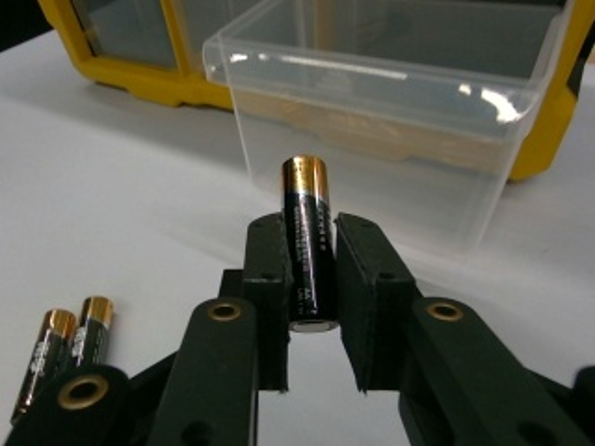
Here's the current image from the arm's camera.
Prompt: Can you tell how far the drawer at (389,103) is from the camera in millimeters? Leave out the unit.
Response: 126

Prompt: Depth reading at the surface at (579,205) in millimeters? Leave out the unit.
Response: 219

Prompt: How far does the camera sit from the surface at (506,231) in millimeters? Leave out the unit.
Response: 208

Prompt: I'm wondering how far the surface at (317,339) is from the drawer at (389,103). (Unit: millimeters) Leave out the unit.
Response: 101

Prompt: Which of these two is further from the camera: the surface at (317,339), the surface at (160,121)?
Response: surface at (160,121)

